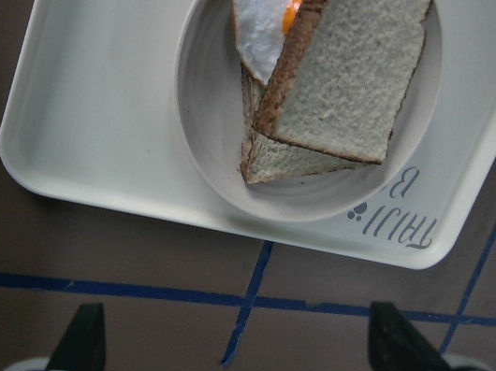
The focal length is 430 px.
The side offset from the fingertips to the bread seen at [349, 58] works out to 3.0 in to the right.
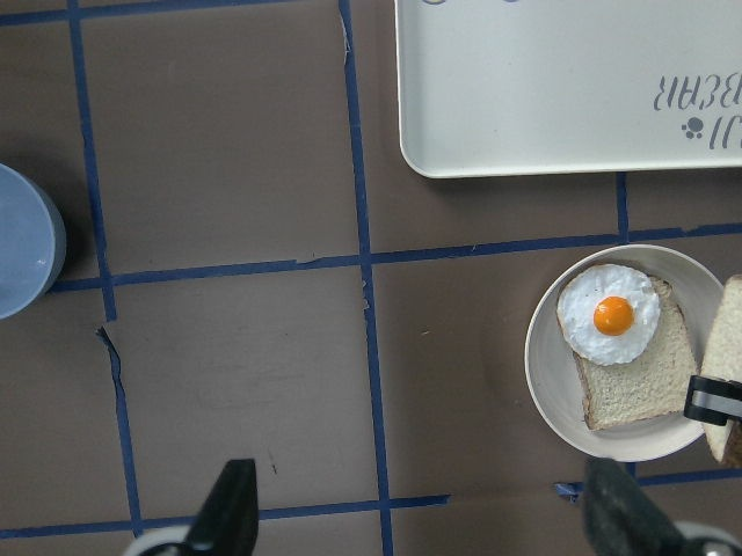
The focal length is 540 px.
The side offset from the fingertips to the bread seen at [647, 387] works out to 9.2 in to the right.
